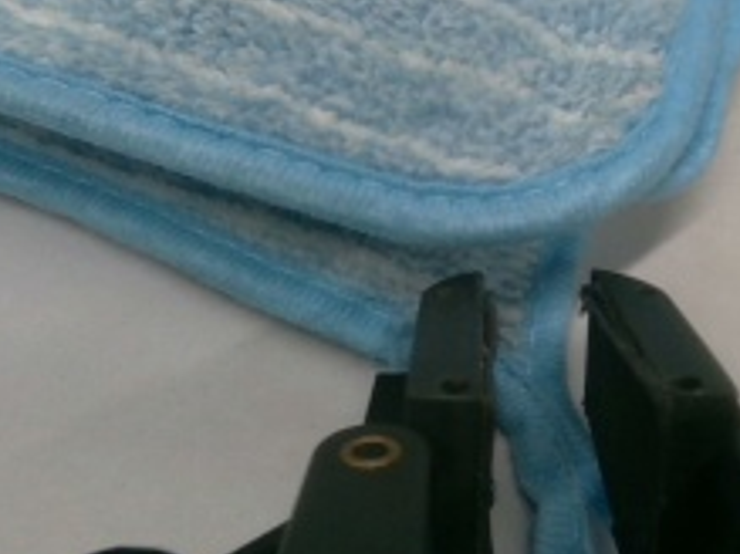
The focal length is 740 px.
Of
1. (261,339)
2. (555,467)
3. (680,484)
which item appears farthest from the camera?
(261,339)

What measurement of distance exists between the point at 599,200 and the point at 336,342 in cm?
4.5

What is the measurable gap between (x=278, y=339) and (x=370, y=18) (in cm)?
5.1

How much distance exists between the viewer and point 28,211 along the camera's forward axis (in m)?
0.124

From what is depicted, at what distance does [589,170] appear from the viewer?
103 millimetres

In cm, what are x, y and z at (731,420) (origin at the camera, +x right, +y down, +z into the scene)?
(3.5, 1.4, 6.7)

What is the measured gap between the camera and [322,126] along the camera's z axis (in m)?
0.106

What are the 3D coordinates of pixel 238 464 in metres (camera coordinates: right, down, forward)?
(-0.019, 0.027, 0.108)

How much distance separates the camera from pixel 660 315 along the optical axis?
0.082 metres

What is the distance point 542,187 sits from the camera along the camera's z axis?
0.102 m

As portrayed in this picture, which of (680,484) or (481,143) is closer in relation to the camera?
(680,484)

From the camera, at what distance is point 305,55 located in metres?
0.110

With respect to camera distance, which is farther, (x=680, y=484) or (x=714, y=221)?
(x=714, y=221)

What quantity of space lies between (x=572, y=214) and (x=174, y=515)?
7.0 cm

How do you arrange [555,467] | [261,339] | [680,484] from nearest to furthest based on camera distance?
1. [680,484]
2. [555,467]
3. [261,339]

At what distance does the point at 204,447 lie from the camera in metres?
0.109

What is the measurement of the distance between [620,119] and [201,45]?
62 millimetres

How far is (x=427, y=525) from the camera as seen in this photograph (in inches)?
2.39

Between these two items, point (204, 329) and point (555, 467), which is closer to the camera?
point (555, 467)

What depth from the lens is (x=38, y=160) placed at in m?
0.120

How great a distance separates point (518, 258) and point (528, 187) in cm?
1.1

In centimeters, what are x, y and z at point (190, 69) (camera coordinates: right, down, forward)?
(-2.5, -2.9, 10.9)

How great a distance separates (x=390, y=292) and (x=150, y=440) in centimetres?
4.1
